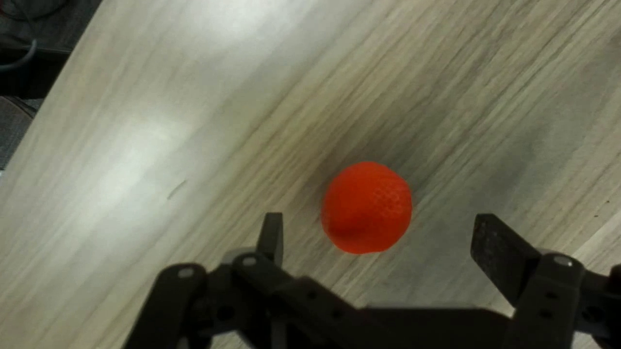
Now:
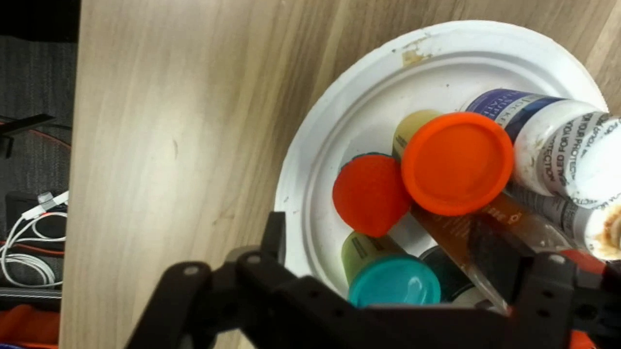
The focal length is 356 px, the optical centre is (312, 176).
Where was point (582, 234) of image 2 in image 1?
out of view
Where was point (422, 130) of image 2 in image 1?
out of view
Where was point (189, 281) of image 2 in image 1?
on the gripper
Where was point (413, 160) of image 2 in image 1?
out of view
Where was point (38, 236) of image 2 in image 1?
out of view
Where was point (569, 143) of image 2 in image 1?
out of view
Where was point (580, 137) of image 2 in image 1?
out of view
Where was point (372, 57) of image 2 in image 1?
out of view
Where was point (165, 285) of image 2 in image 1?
on the gripper
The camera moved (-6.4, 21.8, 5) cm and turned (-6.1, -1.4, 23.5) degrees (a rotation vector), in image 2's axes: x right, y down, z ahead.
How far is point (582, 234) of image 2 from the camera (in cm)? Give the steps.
In image 1: out of view, so can't triangulate
Depth ≈ 16.7 cm
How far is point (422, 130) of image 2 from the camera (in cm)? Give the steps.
In image 1: out of view, so can't triangulate
Depth ≈ 16.4 cm
